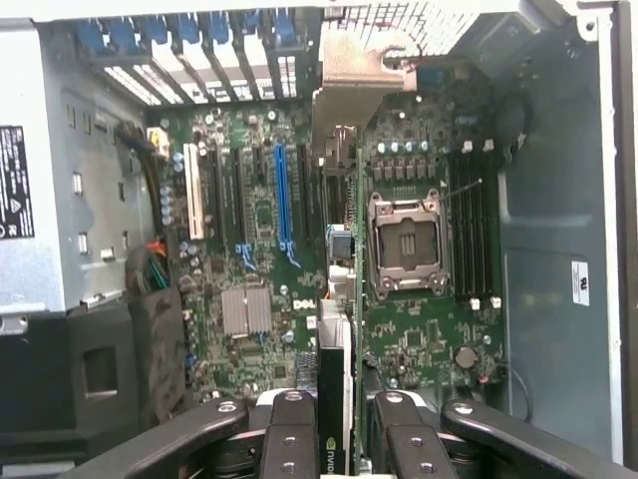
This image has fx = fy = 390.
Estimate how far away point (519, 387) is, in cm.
36.2
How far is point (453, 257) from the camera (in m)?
0.379
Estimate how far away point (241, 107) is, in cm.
36.8
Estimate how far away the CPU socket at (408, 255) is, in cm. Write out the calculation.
Real span ≈ 8.5 cm
Edges: (405, 200), (410, 289)
Span in pixels = √((410 - 405)² + (289 - 200)²) = 89 px
Distance = focal length × real span / span in pixels = 390 × 8.5 / 89 = 37.2 cm
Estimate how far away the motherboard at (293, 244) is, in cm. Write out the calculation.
Real span ≈ 30.9 cm
Edges: (174, 259), (497, 220)
Span in pixels = √((497 - 174)² + (259 - 220)²) = 325 px
Distance = focal length × real span / span in pixels = 390 × 30.9 / 325 = 37.1 cm
